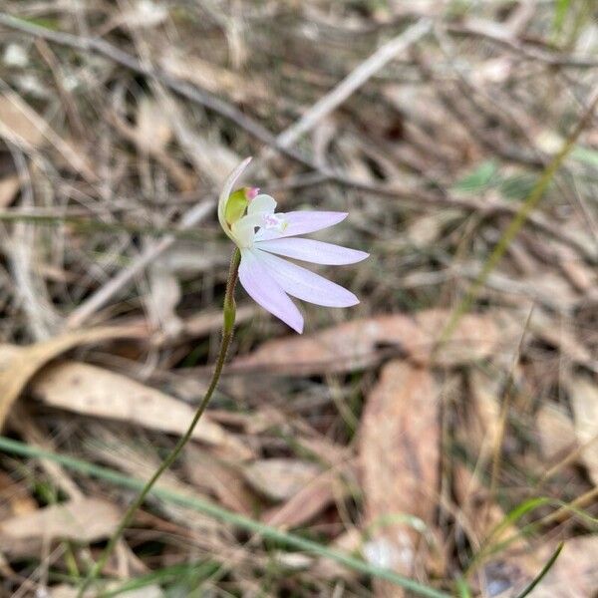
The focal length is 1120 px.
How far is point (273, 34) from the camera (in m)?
0.426
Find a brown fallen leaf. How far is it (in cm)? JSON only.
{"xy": [379, 336], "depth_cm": 31.6}
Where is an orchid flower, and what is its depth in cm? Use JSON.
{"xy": [284, 242], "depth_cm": 19.9}
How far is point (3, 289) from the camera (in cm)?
29.0
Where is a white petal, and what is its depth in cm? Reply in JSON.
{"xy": [312, 251], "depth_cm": 19.7}
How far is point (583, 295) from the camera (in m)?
0.349
